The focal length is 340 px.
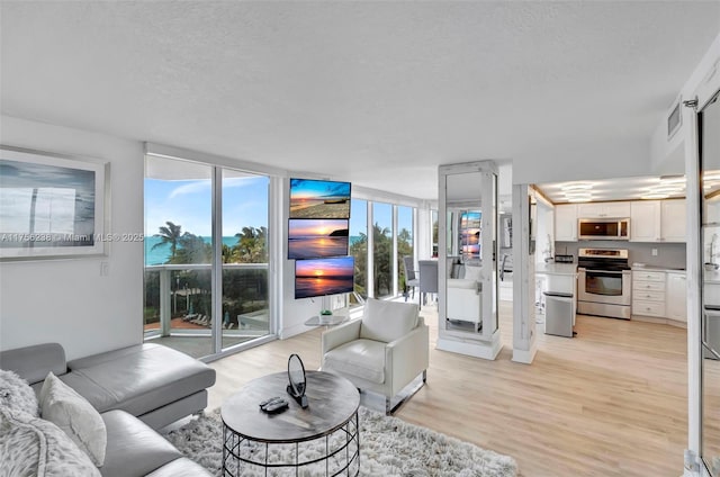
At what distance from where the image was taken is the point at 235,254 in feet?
14.2

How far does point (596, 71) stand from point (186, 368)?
337 centimetres

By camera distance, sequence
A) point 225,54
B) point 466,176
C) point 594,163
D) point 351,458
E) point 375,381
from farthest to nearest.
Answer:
point 466,176
point 594,163
point 375,381
point 351,458
point 225,54

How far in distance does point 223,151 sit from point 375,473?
11.0 feet

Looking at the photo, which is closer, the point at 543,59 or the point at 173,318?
the point at 543,59

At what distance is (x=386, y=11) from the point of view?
1357mm

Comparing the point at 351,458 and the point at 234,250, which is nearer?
the point at 351,458

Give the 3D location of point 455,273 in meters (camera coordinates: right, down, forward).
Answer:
(1.25, 0.47, 4.42)

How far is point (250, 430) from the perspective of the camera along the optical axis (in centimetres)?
175

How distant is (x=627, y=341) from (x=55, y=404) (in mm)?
6006

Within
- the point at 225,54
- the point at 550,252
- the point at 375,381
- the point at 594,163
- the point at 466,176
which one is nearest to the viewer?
the point at 225,54

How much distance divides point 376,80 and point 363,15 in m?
0.60

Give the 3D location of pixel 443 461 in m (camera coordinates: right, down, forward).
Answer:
(0.53, 1.41, 2.13)

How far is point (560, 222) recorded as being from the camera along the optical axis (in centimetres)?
648

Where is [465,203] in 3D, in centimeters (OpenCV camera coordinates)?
(136, -46, 435)

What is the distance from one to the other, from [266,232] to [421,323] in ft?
8.42

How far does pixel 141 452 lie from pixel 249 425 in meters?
0.50

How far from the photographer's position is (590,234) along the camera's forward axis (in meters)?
6.22

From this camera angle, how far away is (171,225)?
3732 mm

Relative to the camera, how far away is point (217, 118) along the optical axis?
2.65 metres

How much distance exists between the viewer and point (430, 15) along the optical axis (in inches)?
54.3

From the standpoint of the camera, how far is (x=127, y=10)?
1.35 metres
